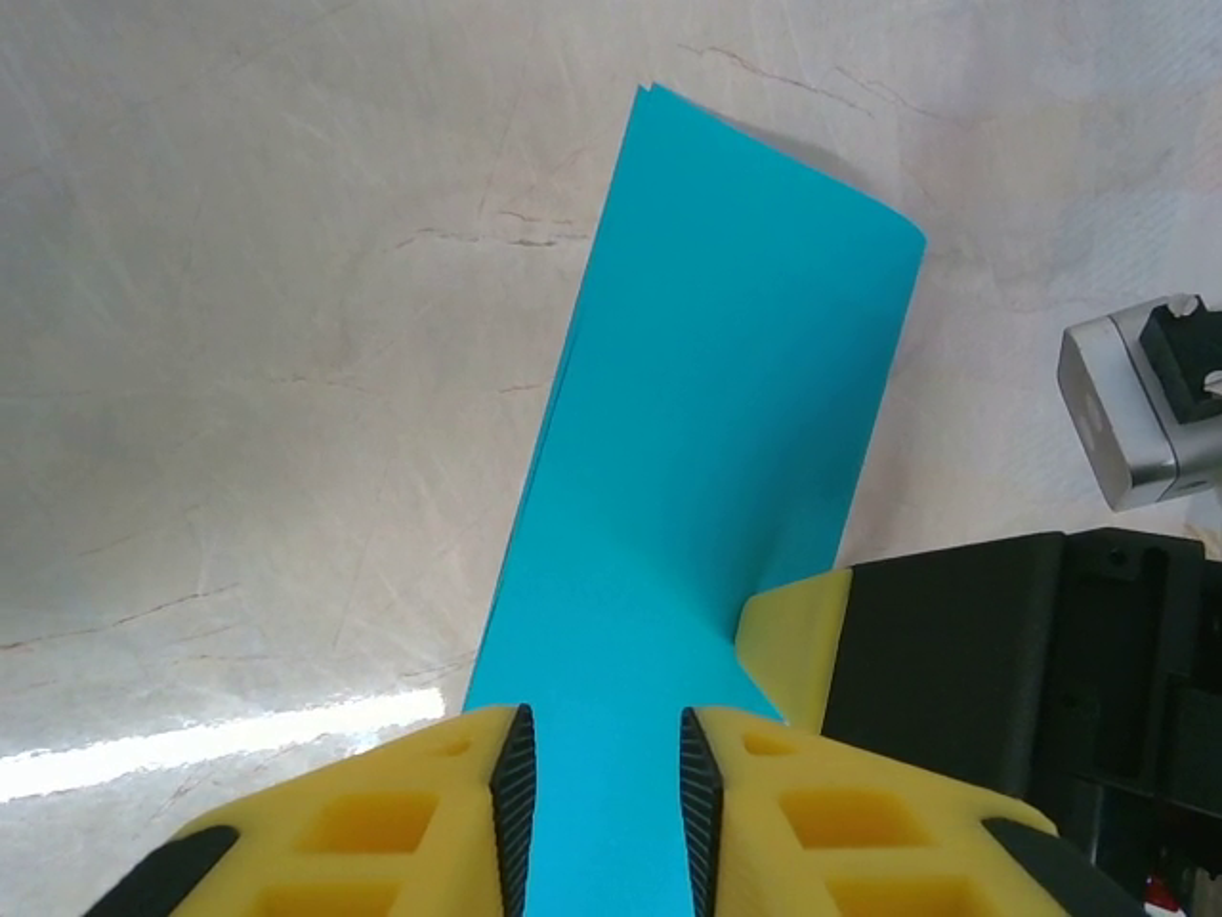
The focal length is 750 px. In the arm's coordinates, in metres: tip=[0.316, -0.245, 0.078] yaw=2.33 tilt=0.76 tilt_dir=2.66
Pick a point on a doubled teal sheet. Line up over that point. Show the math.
Doubled teal sheet: at (749, 285)
Spot straight below the gripper: (386, 600)
Gap right in the picture ≈ 0.088 m
Gap up in the picture ≈ 0.055 m
Picture right, in the arm's axes = (cos(yaw), sin(yaw)) = (cos(2.33), sin(2.33)) = (-0.688, 0.725)
Picture up, in the arm's axes = (-sin(yaw), cos(yaw)) = (-0.725, -0.688)
Move = gap right · picture right + gap up · picture up = 0.088 · (-0.688, 0.725) + 0.055 · (-0.725, -0.688) = (-0.100, 0.026) m
New position = tip + move = (0.316, -0.245) + (-0.100, 0.026) = (0.216, -0.219) m
Distance to move = √((-0.100)² + 0.026²) = 0.103 m
Lined up already (within 0.02 m)? 0.103 ≥ 0.02, so no
